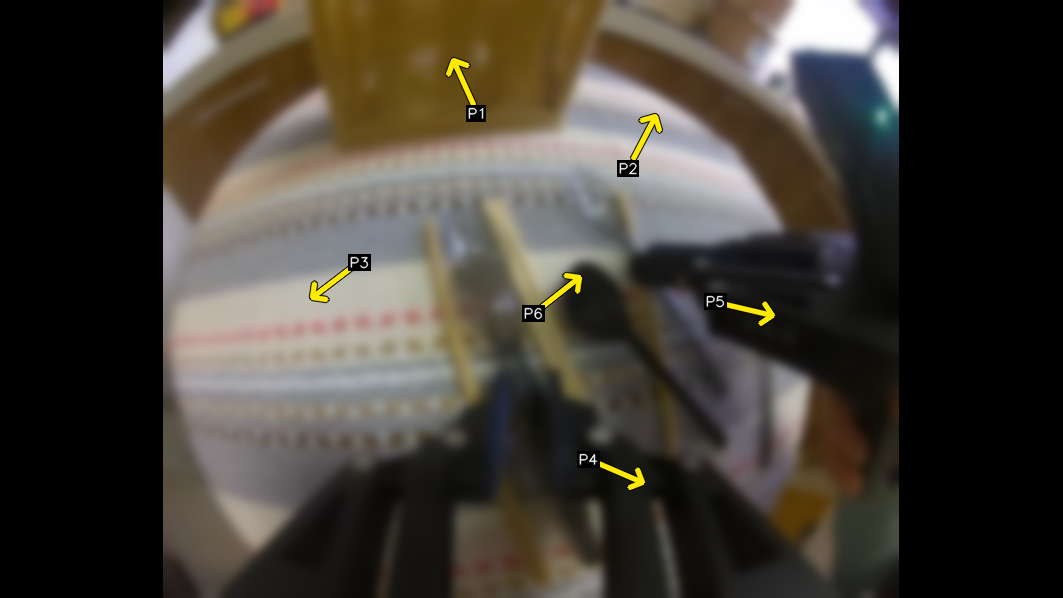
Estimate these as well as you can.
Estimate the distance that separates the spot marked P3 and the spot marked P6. roughly 14.2 centimetres
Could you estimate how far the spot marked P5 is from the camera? 6.8 centimetres.
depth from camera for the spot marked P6 It's about 14.5 centimetres away.
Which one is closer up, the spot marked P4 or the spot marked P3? The spot marked P4 sits closer.
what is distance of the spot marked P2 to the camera Approximately 27.6 centimetres.
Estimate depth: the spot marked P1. Its depth is about 13.5 centimetres.
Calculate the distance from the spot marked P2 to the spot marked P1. It comes to 24.7 centimetres.
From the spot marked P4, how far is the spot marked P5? Roughly 6.2 centimetres in a straight line.
